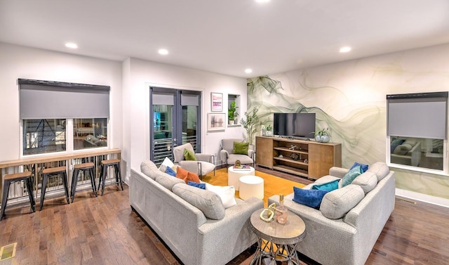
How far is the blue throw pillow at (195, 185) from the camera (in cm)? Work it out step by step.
Edges: (187, 183), (205, 186)
Physical span ≈ 23.5 cm
Apparent span = √((205 - 187)² + (186 - 183)²) = 18 px
Focal length ≈ 210 px
Distance = focal length × physical span / apparent span = 210 × 23.5 / 18 = 274.2 cm
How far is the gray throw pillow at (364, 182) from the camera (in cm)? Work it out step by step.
Edges: (376, 174), (363, 191)
Physical span ≈ 26.1 cm
Apparent span = √((376 - 363)² + (191 - 174)²) = 21 px
Distance = focal length × physical span / apparent span = 210 × 26.1 / 21 = 261.0 cm
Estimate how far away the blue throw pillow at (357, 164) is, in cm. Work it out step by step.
Edges: (351, 165), (368, 169)
Physical span ≈ 26.7 cm
Apparent span = √((368 - 351)² + (169 - 165)²) = 17 px
Distance = focal length × physical span / apparent span = 210 × 26.7 / 17 = 329.8 cm
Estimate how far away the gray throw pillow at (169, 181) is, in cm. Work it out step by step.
Edges: (158, 173), (185, 183)
Physical span ≈ 36.5 cm
Apparent span = √((185 - 158)² + (183 - 173)²) = 29 px
Distance = focal length × physical span / apparent span = 210 × 36.5 / 29 = 264.3 cm
